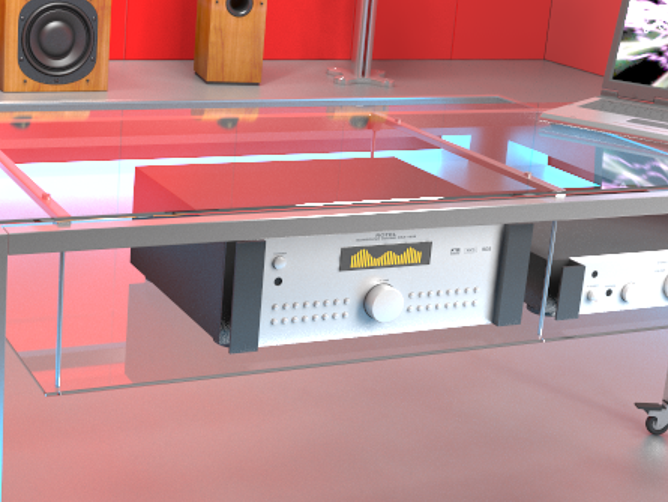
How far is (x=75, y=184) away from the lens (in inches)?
61.9

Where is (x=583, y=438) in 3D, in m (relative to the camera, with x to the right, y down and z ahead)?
(0.50, 0.37, 2.71)

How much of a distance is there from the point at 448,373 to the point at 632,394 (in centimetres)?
40

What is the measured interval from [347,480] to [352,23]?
3.39m

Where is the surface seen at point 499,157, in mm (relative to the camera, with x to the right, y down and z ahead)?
(235, -135, 1917)

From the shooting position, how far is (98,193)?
1.54 meters

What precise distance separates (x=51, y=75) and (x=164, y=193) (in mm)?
3248

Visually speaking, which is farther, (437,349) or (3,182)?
(437,349)

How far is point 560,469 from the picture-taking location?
2.56m

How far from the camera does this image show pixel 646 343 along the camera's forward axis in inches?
129

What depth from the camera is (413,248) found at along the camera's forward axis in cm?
172

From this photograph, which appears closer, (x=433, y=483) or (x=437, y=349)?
(x=437, y=349)

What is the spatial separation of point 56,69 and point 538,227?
271cm

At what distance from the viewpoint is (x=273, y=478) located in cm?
241

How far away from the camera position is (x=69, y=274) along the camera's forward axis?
190 cm

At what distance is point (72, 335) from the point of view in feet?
5.49

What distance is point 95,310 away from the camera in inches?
69.7

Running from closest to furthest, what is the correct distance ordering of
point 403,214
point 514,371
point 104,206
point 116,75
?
1. point 104,206
2. point 403,214
3. point 514,371
4. point 116,75

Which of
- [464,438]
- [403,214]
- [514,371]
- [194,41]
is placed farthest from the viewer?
[194,41]

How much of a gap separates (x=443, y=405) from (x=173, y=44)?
2.78 metres

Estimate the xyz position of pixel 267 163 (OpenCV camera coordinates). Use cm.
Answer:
(-9, -12, 176)

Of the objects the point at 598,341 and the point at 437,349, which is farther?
the point at 598,341

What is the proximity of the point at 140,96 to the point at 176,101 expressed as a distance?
126 millimetres
